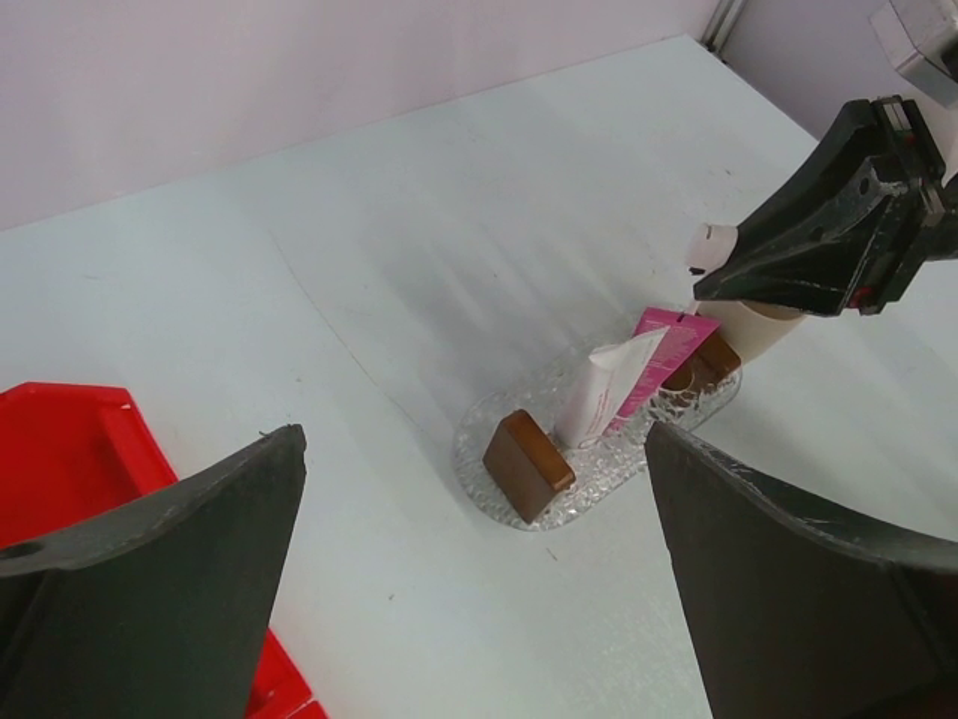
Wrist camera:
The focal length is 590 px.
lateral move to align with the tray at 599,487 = right: 0.089 m
